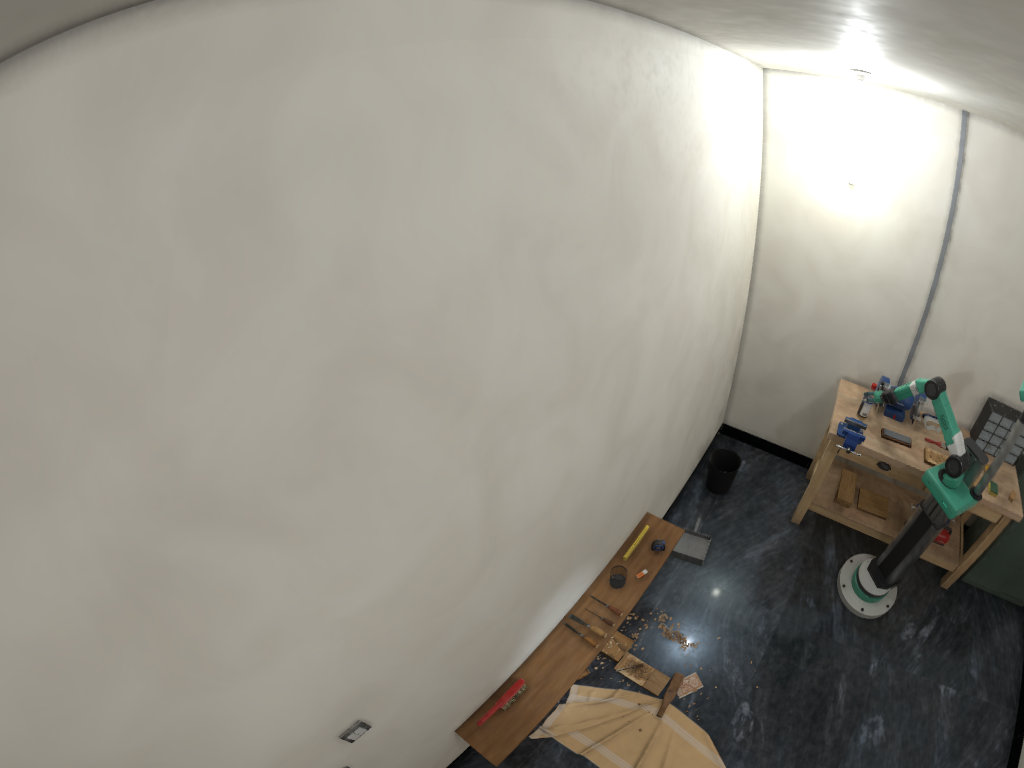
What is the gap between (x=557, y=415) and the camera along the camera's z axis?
1.13 meters

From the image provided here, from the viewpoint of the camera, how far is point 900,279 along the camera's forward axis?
1.82 m

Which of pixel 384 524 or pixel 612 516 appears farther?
pixel 612 516

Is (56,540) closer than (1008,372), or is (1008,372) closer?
(56,540)

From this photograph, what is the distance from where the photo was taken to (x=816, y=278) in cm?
223.1

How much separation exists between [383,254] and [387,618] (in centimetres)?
77.4

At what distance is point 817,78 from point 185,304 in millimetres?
2839

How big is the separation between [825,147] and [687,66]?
4.620ft

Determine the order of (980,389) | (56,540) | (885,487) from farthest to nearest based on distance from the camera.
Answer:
(885,487)
(980,389)
(56,540)

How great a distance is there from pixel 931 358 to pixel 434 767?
3.55 m

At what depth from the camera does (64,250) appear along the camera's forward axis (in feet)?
0.88

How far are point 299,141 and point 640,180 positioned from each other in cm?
91.7

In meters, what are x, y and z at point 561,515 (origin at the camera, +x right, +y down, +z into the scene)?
(0.161, 0.426, 1.378)

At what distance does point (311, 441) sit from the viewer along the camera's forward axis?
1.980 feet

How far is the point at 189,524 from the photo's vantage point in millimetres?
474

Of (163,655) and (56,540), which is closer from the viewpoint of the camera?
(56,540)

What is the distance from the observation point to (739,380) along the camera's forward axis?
9.892 ft

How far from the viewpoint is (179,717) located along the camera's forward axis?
485 mm

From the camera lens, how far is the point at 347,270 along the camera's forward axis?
56.1 cm

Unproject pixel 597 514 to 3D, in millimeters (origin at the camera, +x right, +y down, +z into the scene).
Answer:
(334, 510, 1646)

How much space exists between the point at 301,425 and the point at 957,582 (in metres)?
3.90

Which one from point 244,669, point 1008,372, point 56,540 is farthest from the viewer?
point 1008,372

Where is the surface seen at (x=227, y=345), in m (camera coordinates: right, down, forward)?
(-0.350, -0.047, 0.462)
